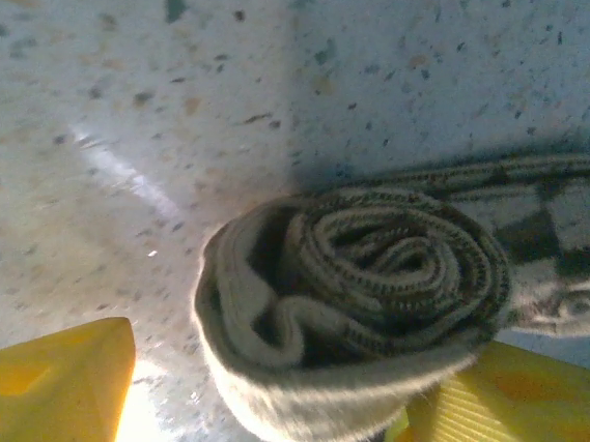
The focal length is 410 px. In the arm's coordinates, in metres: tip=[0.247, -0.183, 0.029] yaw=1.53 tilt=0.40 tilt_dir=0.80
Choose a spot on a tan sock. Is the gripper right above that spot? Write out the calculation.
Tan sock: at (361, 287)
Going straight down, the gripper lands at: (241, 274)
Offset right in the picture ≈ 0.016 m
Offset up in the picture ≈ 0.027 m, after correcting for the viewing angle (in raw pixels, the point is below the landing spot)
Picture right, in the arm's axes = (cos(yaw), sin(yaw)) = (cos(1.53), sin(1.53)) = (0.041, 0.999)
Picture up, in the arm's axes = (-sin(yaw), cos(yaw)) = (-0.999, 0.041)
Move = offset right · picture right + offset up · picture up = 0.016 · (0.041, 0.999) + 0.027 · (-0.999, 0.041) = (-0.026, 0.017) m
Goal = tip + move = (0.247, -0.183) + (-0.026, 0.017) = (0.221, -0.166) m
Length of the move = √((-0.026)² + 0.017²) = 0.031 m
Lined up (within 0.02 m)? 0.031 ≥ 0.02, so no
